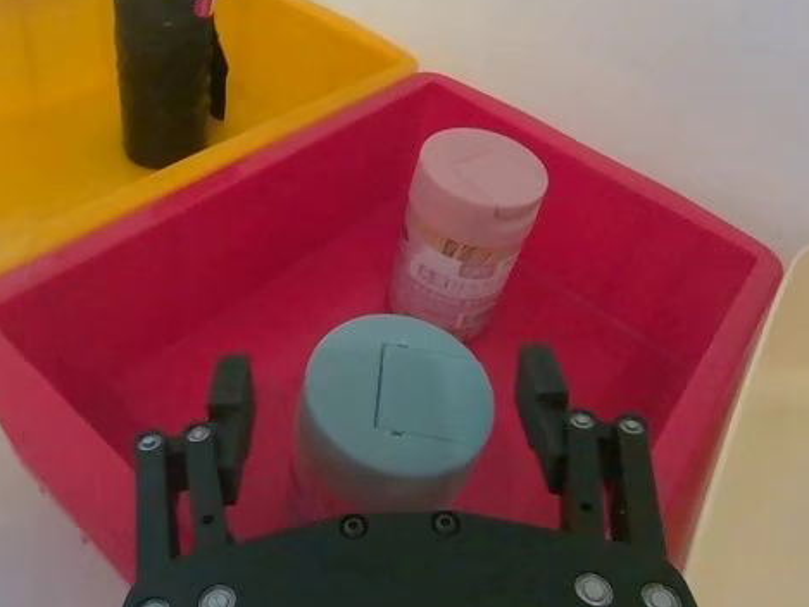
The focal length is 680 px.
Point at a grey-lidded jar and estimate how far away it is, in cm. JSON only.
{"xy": [382, 440], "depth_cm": 15.7}
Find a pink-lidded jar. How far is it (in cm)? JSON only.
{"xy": [471, 233], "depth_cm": 24.4}
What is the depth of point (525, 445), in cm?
25.7
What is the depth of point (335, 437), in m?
0.156
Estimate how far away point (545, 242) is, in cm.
31.9
